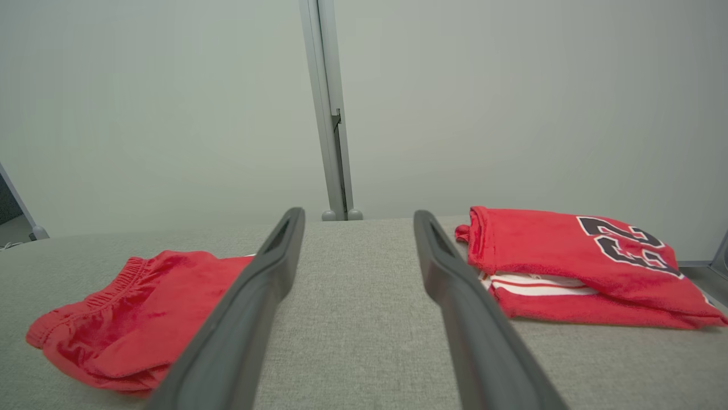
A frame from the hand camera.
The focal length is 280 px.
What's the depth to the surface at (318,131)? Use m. 0.662
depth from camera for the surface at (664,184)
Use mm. 639
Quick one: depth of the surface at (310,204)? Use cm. 74.1
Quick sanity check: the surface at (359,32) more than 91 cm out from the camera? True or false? false
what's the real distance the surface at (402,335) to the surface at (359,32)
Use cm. 57.0
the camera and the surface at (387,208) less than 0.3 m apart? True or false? false
